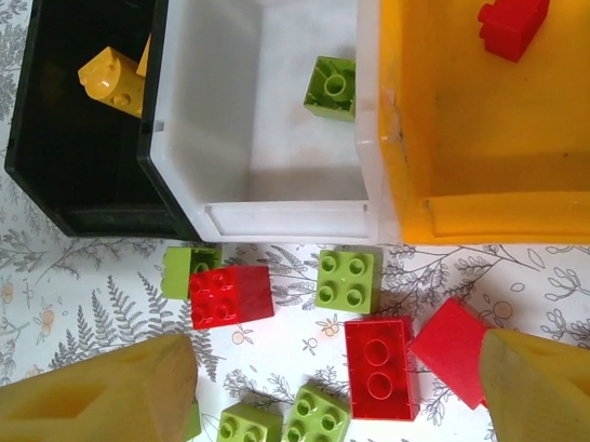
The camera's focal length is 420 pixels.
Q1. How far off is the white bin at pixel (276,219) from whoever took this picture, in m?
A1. 0.227 meters

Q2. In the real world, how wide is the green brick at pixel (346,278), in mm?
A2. 34 millimeters

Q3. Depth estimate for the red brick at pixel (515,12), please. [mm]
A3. 203 millimeters

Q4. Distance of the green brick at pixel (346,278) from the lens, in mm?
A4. 228 millimeters

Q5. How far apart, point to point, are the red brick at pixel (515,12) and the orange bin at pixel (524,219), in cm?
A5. 10.1 centimeters

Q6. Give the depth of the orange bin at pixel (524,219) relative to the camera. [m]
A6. 0.183 meters

